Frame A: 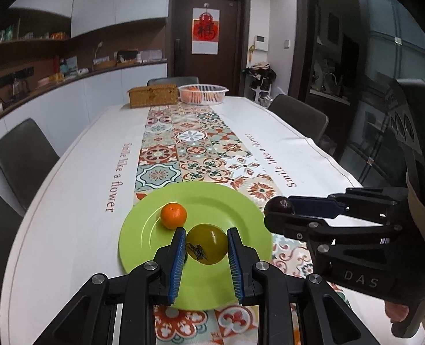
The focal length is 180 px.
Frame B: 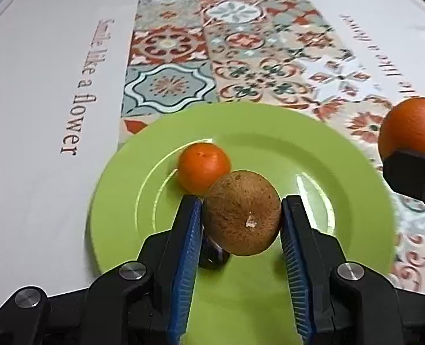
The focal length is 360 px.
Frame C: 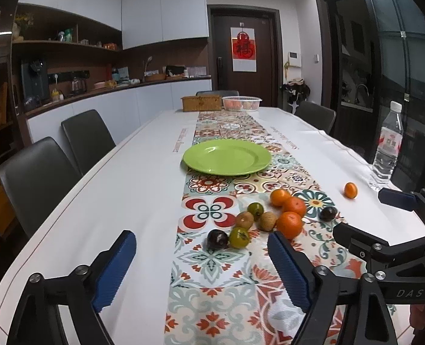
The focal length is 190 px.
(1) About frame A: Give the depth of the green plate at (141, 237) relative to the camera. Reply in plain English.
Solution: The green plate at (141, 237) is at a depth of 0.227 m.
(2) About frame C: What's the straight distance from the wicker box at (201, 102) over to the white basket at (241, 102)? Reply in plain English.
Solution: In the real scene, the wicker box at (201, 102) and the white basket at (241, 102) are separated by 0.252 m, point to point.
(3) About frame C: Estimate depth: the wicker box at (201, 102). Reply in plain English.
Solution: The estimated depth of the wicker box at (201, 102) from the camera is 1.124 m.
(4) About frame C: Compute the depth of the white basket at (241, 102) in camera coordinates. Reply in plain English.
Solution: Looking through the camera, the white basket at (241, 102) is about 1.082 m away.
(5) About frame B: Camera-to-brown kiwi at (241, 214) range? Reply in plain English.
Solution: Along the camera's viewing axis, the brown kiwi at (241, 214) is 0.108 m out.
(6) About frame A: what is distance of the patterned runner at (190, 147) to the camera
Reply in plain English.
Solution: The patterned runner at (190, 147) sits 0.473 m from the camera.
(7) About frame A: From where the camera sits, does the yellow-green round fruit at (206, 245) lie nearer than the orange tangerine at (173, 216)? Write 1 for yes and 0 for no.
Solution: 1
